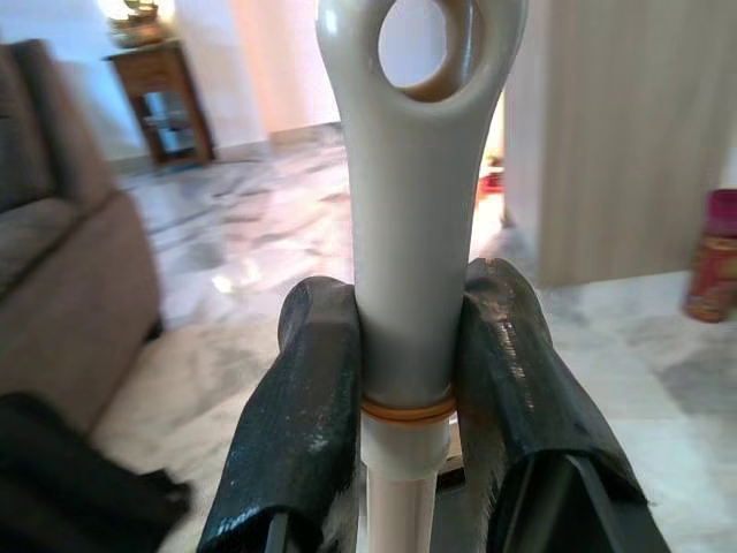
What distance is the point at x=647, y=37 from the camera at?
=> Estimated at 95.5 cm.
Quick one: depth of the point at x=493, y=351?
=> Approximately 7.2 cm.
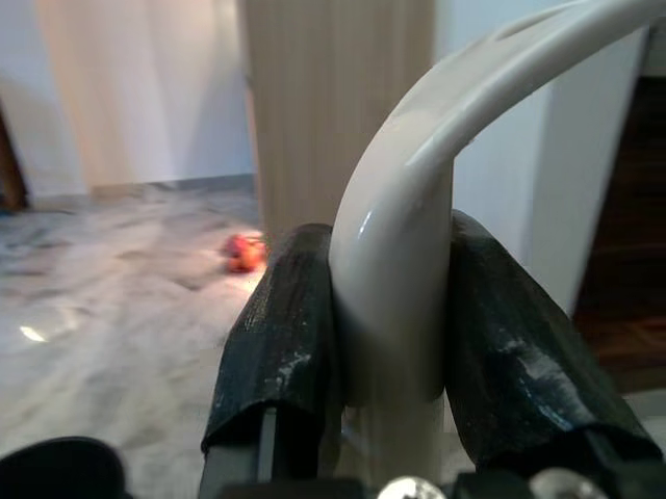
What distance is the point at x=434, y=241 from the camera at?
=> Estimated at 6.3 cm.
Quick one: depth of the point at x=408, y=330?
=> Approximately 6.7 cm.
